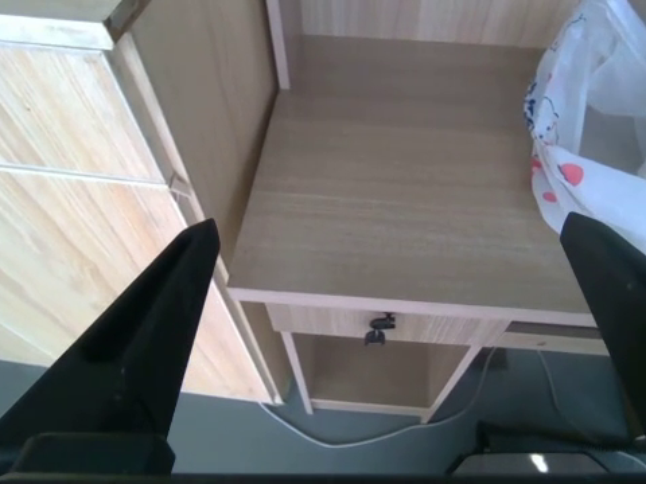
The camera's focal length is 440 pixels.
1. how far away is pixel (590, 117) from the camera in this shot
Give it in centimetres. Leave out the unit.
58.9
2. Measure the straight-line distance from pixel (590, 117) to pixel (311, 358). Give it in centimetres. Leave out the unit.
65.1
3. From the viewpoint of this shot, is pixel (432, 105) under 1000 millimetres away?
yes
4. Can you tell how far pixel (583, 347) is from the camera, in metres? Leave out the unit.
0.540
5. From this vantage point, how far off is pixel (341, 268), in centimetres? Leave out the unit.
46.9
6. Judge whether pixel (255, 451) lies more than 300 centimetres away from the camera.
no
